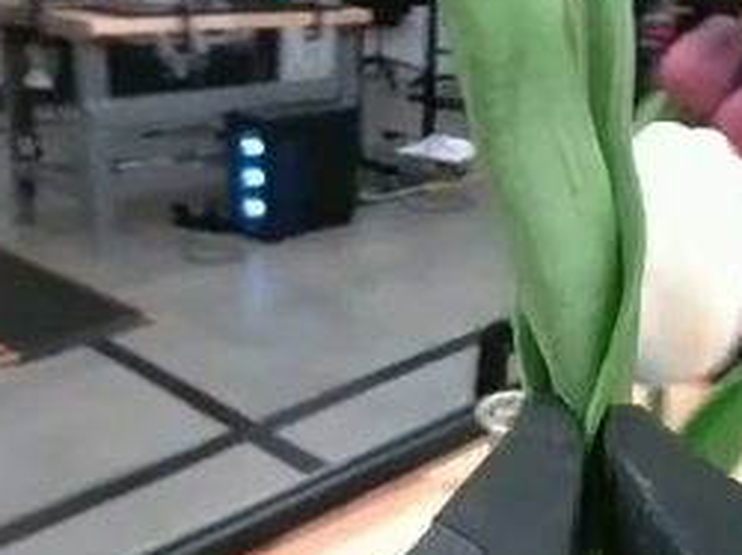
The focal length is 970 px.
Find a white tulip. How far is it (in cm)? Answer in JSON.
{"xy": [704, 191], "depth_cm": 16.8}
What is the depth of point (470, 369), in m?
2.830
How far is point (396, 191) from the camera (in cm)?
458.3
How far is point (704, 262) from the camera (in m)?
0.168
